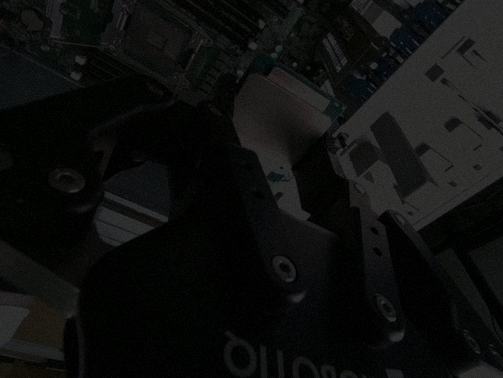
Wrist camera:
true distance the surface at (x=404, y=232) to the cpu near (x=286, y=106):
7.5 cm
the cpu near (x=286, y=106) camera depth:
14.7 cm
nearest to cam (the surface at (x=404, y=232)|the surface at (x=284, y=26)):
the surface at (x=404, y=232)
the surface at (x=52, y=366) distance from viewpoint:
137.1 cm
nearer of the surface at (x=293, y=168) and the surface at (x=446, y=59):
the surface at (x=293, y=168)
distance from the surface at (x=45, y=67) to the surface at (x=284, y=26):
26.6 cm
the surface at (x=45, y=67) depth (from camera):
34.2 cm
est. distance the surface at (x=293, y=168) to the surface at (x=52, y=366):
170.5 cm
